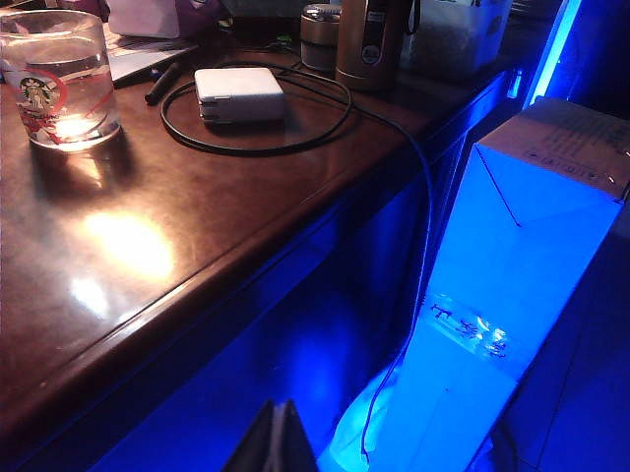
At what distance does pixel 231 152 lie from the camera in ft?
1.266

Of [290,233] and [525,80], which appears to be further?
[525,80]

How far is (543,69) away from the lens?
674mm

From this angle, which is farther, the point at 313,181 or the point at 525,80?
the point at 525,80

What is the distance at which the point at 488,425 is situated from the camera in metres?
0.499

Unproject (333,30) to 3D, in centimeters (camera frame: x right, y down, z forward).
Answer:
(1.5, -24.4, 53.8)

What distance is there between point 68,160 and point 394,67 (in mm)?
357

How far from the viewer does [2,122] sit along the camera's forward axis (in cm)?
40.6

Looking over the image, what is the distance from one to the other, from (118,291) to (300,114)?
0.916ft

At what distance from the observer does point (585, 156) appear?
36.6 centimetres

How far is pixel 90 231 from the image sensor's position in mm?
290

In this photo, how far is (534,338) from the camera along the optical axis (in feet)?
1.351

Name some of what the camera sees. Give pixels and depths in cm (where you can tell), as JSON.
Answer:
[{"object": "glass cup", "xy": [60, 83]}, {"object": "cardboard box", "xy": [533, 256], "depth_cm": 37.8}, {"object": "table", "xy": [197, 245], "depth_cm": 28.7}]

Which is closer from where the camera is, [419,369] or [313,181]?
[313,181]

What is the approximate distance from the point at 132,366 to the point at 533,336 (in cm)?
34.5

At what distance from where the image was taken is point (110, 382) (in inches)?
8.53

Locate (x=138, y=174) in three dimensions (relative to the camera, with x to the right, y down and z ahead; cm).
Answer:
(-14.2, -4.7, 34.9)

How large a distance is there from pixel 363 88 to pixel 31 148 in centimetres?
34.3
